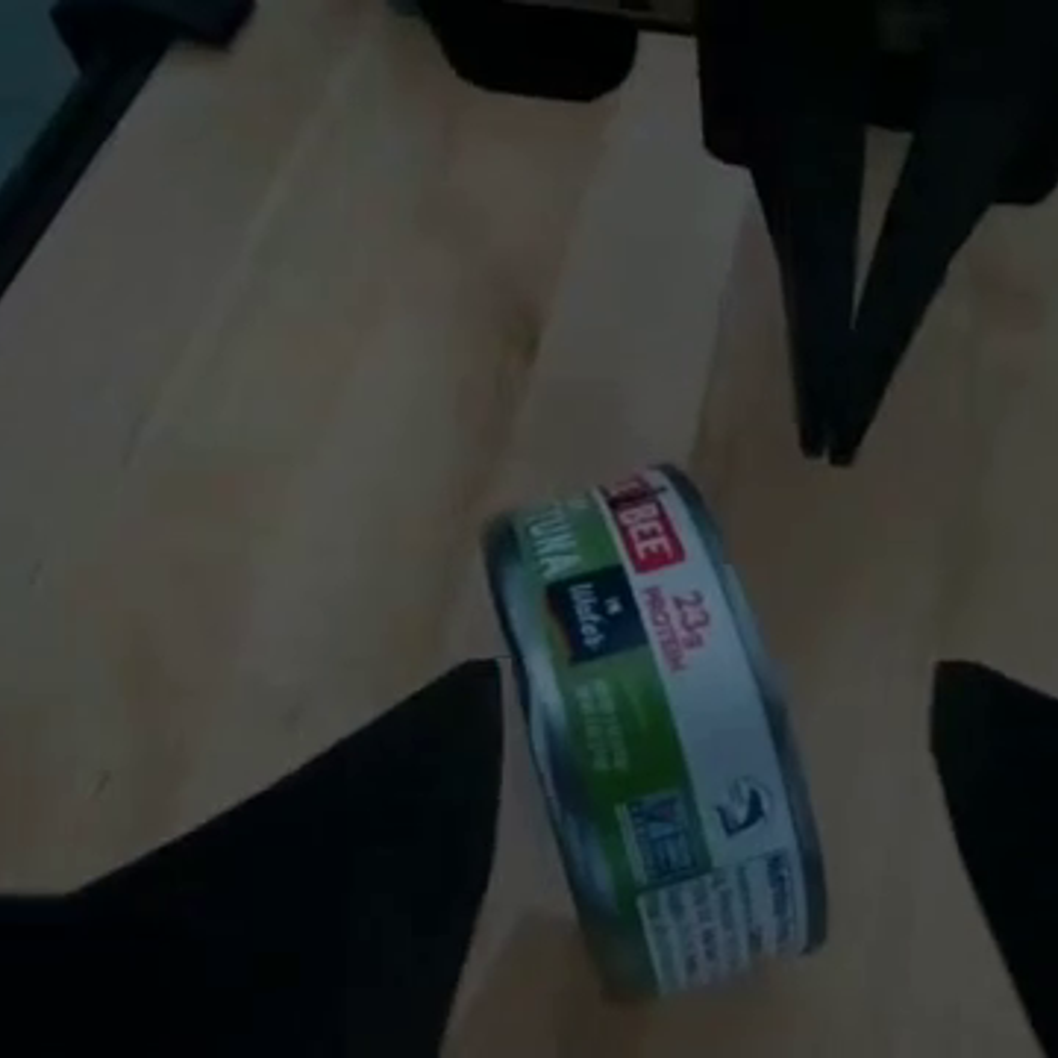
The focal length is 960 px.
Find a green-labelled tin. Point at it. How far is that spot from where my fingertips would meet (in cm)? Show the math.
Where the fingertips would meet: at (726, 698), depth ~ 10.9 cm
Green-labelled tin: at (665, 753), depth ~ 12.2 cm
Forward = object depth - fingertip depth = 12.2 - 10.9 = 1.3 cm
Right of the fingertips ~ -0.6 cm
Down from the fingertips ~ 0.9 cm
Distance = sqrt(forward**2 + right**2 + down**2) = sqrt(1.3**2 + (-0.6)**2 + 0.9**2) = 1.7 cm
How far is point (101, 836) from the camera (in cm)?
19.7
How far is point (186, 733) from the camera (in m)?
0.208
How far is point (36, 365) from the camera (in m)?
0.253
